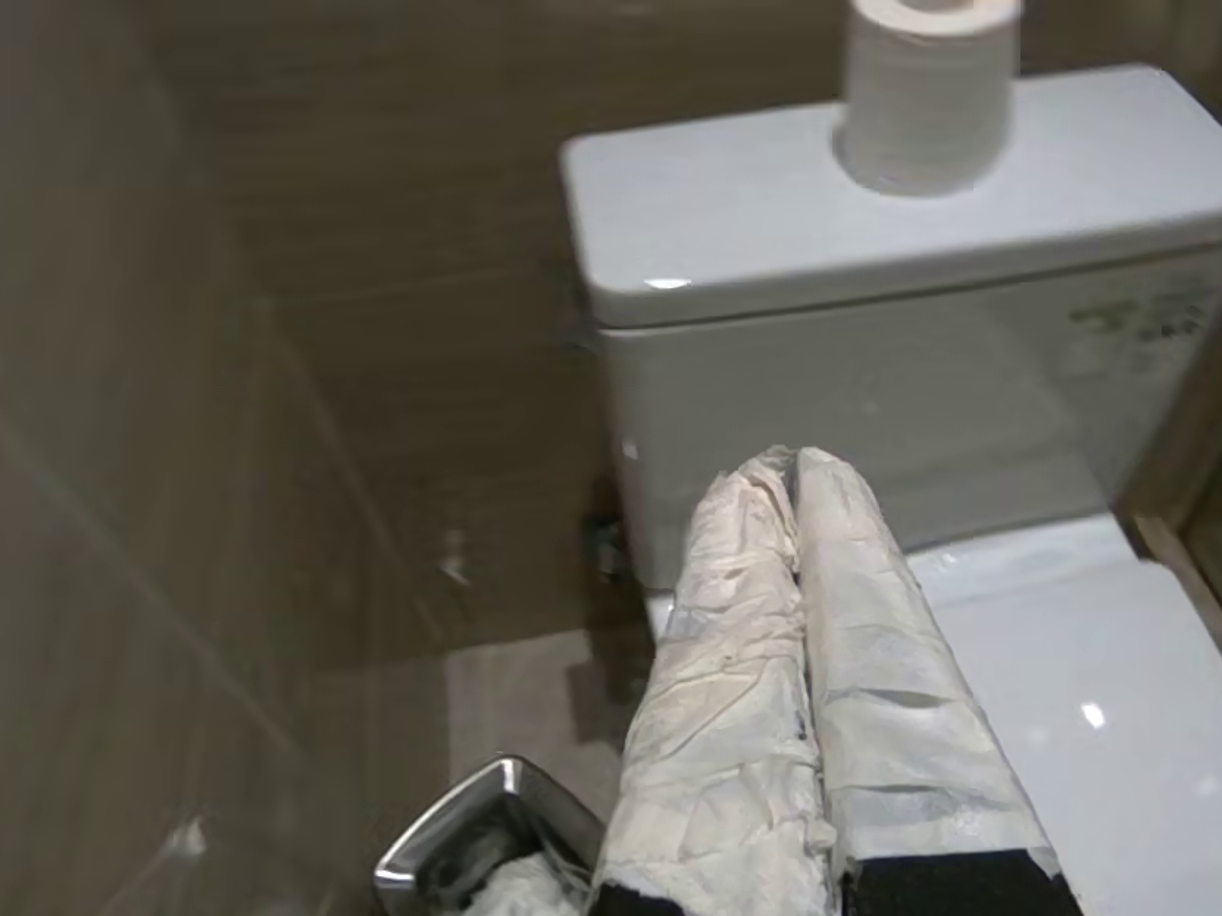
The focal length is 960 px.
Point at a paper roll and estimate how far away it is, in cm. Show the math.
Pixel: (930, 63)
Edges: (844, 88), (1010, 102)
Size in pixels = sqrt((1010 - 844)**2 + (102 - 88)**2) = 167 px
True size ~ 9.6 cm
Depth = focal length * true size / size in pixels = 960 * 9.6 / 167 = 55.2 cm
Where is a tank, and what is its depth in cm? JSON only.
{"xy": [956, 335], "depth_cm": 60.3}
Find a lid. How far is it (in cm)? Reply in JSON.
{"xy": [727, 225], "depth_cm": 56.2}
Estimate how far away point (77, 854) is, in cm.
41.4
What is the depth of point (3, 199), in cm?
42.9
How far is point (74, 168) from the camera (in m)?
0.494
